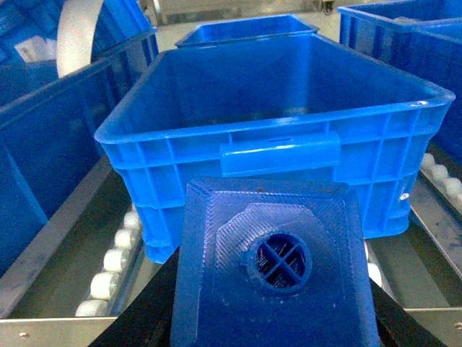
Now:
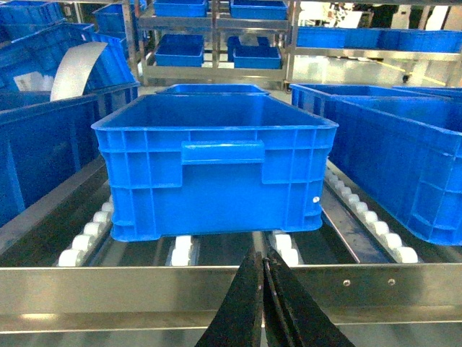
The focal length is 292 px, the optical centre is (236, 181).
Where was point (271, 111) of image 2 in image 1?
[325, 60]
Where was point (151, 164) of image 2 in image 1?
[181, 177]
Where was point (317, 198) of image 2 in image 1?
[407, 194]
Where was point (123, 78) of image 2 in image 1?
[137, 26]
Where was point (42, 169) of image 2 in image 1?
[60, 167]
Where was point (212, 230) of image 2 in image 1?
hidden
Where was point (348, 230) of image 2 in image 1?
[451, 239]
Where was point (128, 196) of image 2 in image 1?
[157, 216]
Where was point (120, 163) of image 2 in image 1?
[142, 180]
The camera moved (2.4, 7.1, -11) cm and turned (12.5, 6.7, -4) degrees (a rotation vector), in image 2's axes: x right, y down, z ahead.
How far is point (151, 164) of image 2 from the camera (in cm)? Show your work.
Same point in image 1: (181, 177)
Lens distortion: small
Corrected for the turn = (181, 177) rotated by (-12.5, -6.7, 4) degrees = (141, 237)
Parallax in y = 237 - 164 = 73 px
Pixels from centre = 237 - 181 = 56 px
Depth = (focal length * move down - pixels from centre * move ahead) / parallax = (292 * 7.1 - 56 * (-11)) / 73 = (2073.2 - (-616)) / 73 = 2689.2 / 73 = 36.8 cm
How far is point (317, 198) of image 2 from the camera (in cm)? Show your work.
Same point in image 1: (407, 194)
Lens distortion: small
Corrected for the turn = (407, 194) rotated by (-12.5, -6.7, 4) degrees = (366, 267)
Parallax in y = 267 - 198 = 69 px
Pixels from centre = 267 - 181 = 86 px
Depth = (focal length * move down - pixels from centre * move ahead) / parallax = (292 * 7.1 - 86 * (-11)) / 69 = (2073.2 - (-946)) / 69 = 3019.2 / 69 = 43.8 cm
